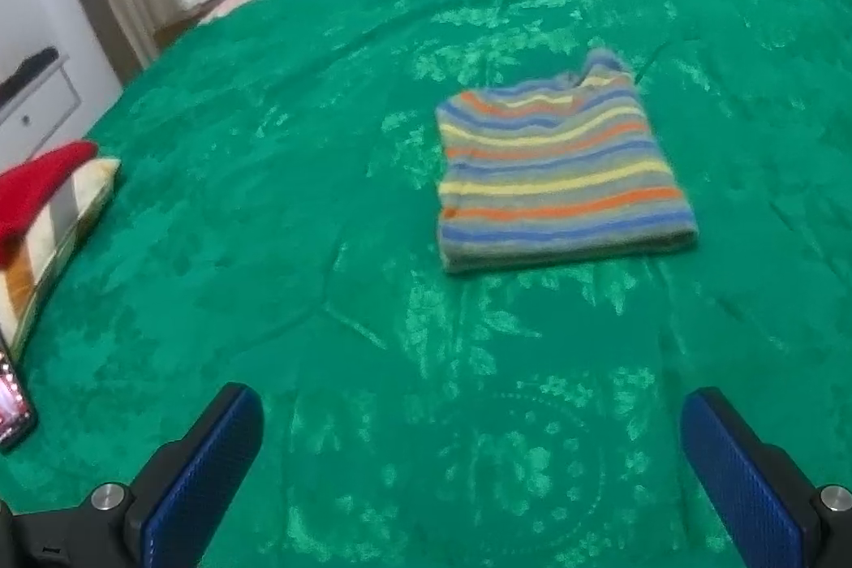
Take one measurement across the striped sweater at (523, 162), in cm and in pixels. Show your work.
Physical size ≈ 17.0 cm
Endpoints: (443, 172), (659, 146)
Size in pixels = √((659 - 443)² + (172 - 146)²) = 218 px
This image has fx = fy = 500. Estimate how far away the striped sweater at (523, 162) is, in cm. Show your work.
Distance = focal length · physical size / size in pixels = 500 · 17.0 / 218 = 39.0 cm
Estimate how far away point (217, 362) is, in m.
0.333
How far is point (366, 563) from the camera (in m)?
0.230
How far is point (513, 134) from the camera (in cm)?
43.2
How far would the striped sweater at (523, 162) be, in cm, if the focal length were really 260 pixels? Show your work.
Distance = focal length · physical size / size in pixels = 260 · 17.0 / 218 = 20.3 cm
